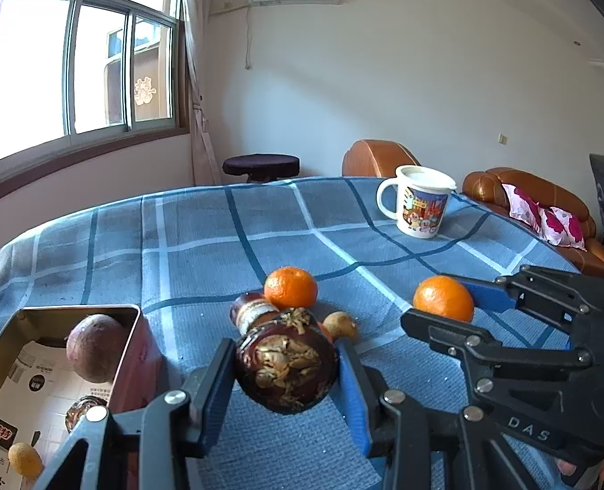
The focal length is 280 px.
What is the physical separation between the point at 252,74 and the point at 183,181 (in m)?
1.142

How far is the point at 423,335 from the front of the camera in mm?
132

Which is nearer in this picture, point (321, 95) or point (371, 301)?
point (371, 301)

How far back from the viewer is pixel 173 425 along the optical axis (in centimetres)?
5.6

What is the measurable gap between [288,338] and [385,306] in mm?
169

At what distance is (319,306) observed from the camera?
24.5cm

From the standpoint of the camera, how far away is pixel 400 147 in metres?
1.401

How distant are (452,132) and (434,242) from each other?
2370mm

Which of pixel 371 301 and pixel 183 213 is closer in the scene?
pixel 371 301

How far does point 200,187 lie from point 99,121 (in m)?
1.426

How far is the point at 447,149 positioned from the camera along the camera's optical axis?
2.206 meters

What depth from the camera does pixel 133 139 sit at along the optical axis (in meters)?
1.370

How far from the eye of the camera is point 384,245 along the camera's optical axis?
37.2 centimetres

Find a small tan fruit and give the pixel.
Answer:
[25,459]

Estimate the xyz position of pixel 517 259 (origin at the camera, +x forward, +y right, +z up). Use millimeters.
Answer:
(303, 312, -10)

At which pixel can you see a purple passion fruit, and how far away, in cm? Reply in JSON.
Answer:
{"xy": [95, 347], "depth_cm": 12.7}

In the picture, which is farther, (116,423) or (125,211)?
(125,211)

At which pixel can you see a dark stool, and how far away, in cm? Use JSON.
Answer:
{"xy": [260, 166], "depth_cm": 191.9}

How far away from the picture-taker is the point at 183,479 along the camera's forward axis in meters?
0.041

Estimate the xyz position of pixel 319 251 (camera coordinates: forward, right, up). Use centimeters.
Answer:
(33.7, 2.2, -0.8)
